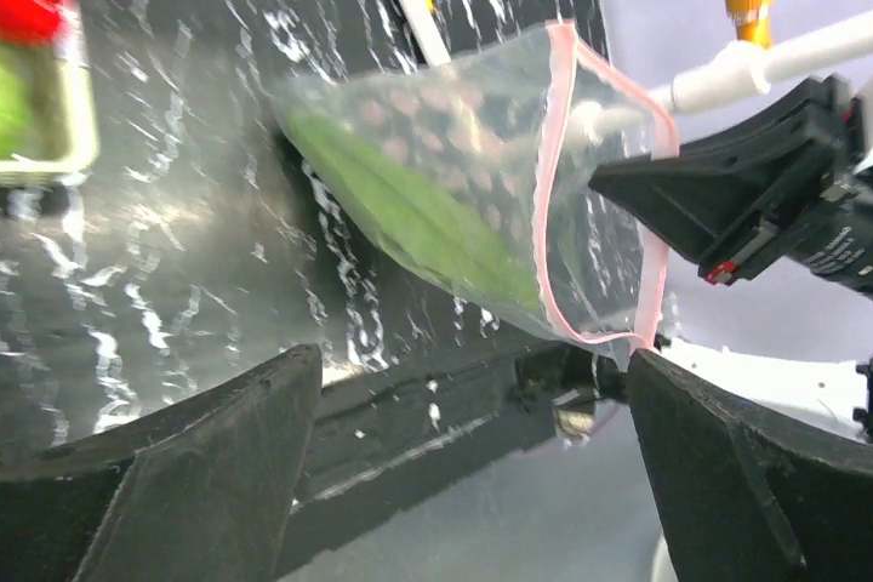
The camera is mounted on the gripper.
1. What about the green food at (x=3, y=91), within 40 cm of the jaw tips?
Yes.
2. How far sideways must you move the gripper to be aligned with the bag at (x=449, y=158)? Tell me briefly.
It's 1.7 cm left.
3. Along the gripper's forward direction, how far do the fingertips have left to the bag? Tell me briefly.
It's 19.3 cm.
